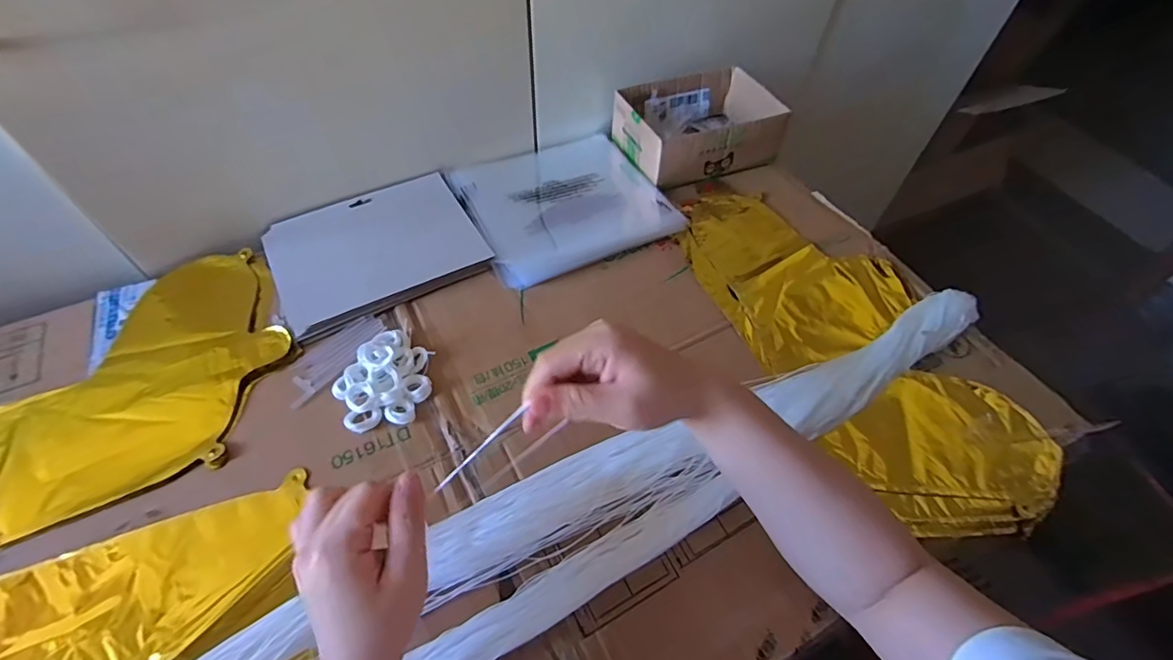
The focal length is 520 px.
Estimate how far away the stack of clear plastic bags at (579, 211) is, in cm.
62.1
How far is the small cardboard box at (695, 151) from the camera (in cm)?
66.4
